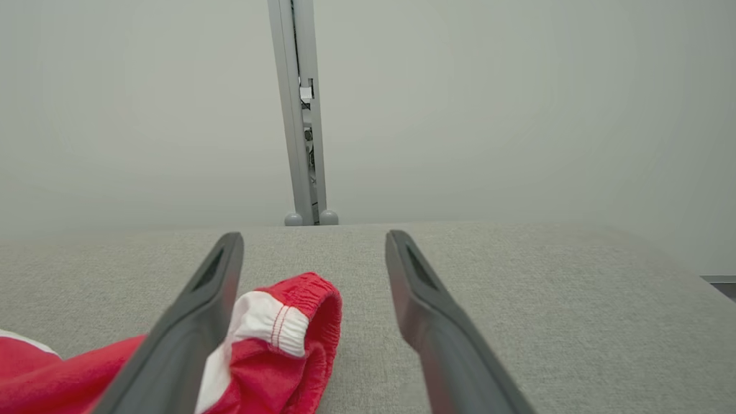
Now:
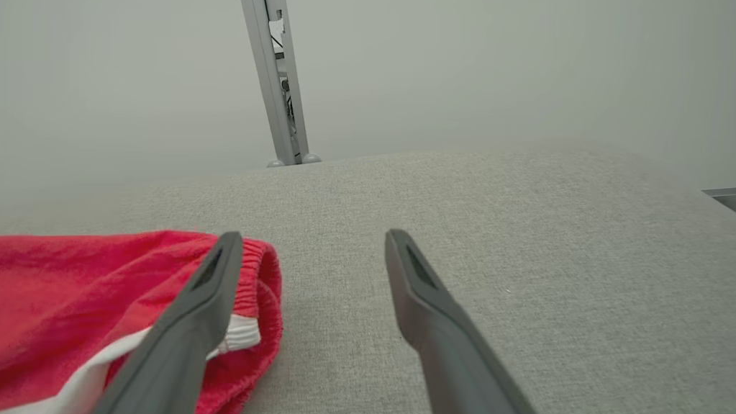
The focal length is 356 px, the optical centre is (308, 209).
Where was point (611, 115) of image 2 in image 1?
[628, 194]
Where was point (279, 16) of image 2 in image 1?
[310, 83]
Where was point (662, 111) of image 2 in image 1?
[680, 193]
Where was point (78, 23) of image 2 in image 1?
[123, 72]
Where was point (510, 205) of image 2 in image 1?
[525, 294]
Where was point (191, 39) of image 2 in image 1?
[226, 94]
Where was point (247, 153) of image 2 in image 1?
[266, 201]
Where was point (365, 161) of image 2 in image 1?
[382, 230]
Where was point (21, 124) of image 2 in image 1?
[57, 157]
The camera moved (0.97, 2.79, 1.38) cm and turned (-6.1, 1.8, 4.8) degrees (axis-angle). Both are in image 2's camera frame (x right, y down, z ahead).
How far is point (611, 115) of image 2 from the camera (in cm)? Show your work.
In image 1: (628, 194)
Lens distortion: too large to triangulate
Estimated depth ≈ 64.6 cm
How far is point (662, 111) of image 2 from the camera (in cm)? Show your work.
In image 1: (680, 193)
Lens distortion: too large to triangulate
Estimated depth ≈ 63.5 cm
